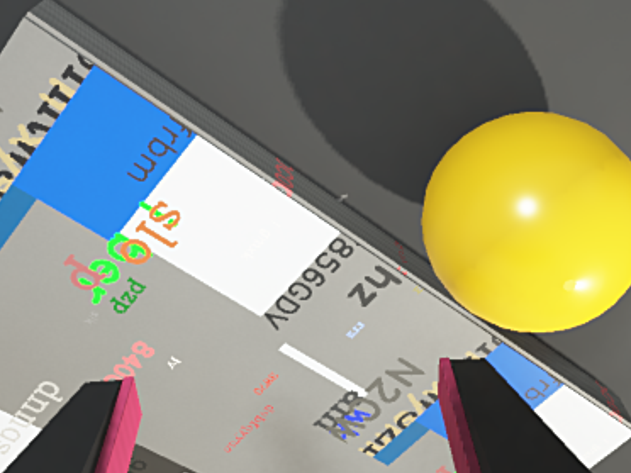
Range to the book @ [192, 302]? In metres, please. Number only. 0.155
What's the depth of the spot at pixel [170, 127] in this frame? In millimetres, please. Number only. 134
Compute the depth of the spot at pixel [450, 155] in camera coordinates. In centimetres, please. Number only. 13.2
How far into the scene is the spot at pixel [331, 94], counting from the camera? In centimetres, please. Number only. 14.4
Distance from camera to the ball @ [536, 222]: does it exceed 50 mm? yes
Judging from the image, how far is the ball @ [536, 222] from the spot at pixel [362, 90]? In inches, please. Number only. 1.9
